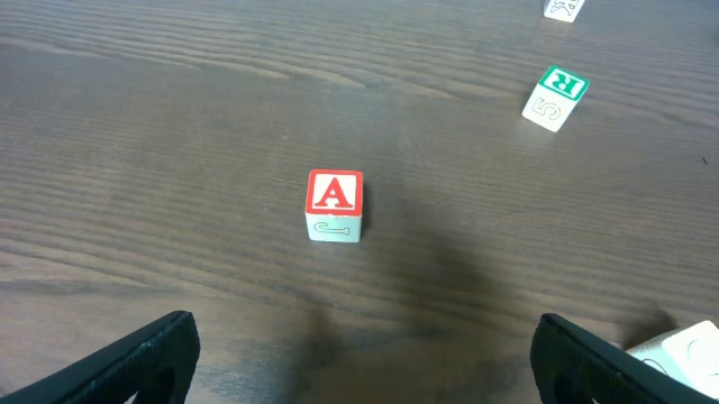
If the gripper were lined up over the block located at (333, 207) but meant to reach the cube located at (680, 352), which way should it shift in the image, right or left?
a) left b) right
b) right
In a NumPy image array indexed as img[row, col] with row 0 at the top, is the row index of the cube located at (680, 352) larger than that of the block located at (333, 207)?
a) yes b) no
a) yes
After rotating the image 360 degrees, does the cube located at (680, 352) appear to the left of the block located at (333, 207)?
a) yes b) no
b) no
